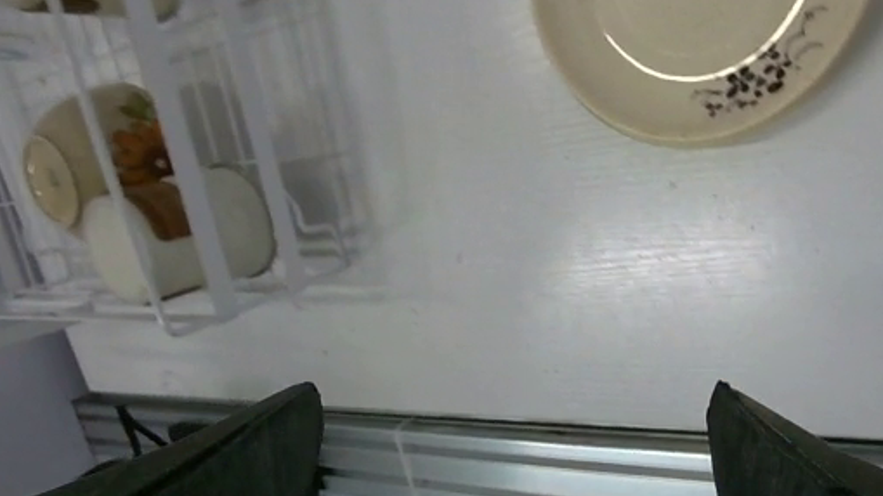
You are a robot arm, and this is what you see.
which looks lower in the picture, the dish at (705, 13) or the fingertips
the fingertips
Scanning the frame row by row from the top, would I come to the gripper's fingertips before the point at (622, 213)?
no
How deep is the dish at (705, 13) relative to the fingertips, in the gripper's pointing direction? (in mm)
221mm
